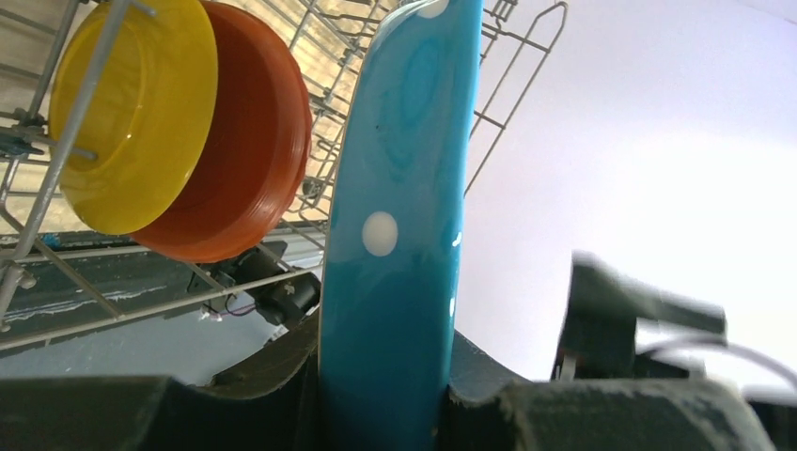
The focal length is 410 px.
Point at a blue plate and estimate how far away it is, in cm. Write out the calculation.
Pixel: (391, 270)
Edge pixels: (331, 217), (462, 229)
Size in the image = sqrt((462 - 331)**2 + (229 - 217)**2) = 132 px
True size ~ 2.5 cm
Distance from the camera = focal length * true size / size in the image = 410 * 2.5 / 132 = 7.8 cm
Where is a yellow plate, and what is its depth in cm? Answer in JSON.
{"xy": [145, 127], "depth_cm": 20.4}
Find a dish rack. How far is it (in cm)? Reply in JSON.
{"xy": [324, 28], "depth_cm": 49.2}
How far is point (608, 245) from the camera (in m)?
0.758
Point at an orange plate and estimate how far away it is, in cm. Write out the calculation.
Pixel: (233, 201)
Edge pixels: (200, 262), (271, 30)
Size in the image = sqrt((271 - 200)**2 + (262 - 30)**2) = 243 px
True size ~ 15.3 cm
Distance from the camera = focal length * true size / size in the image = 410 * 15.3 / 243 = 25.8 cm
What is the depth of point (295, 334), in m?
0.097
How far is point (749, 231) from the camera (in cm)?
69.4
